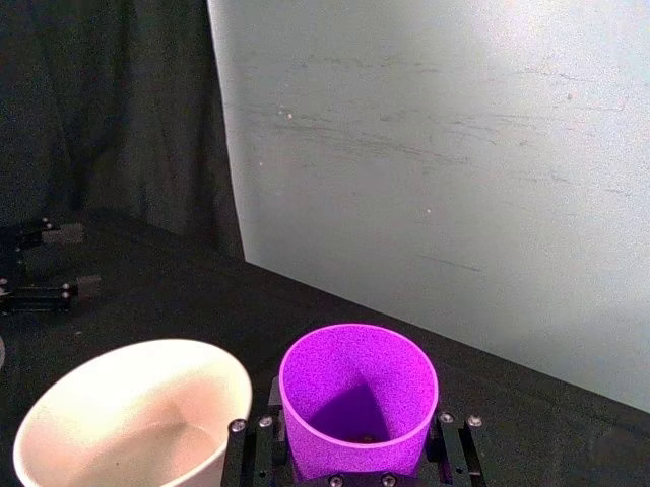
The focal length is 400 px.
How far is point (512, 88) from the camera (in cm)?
59.4
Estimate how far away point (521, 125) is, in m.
0.603
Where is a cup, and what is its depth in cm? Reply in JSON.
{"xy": [138, 416], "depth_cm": 30.7}
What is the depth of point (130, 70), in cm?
80.6
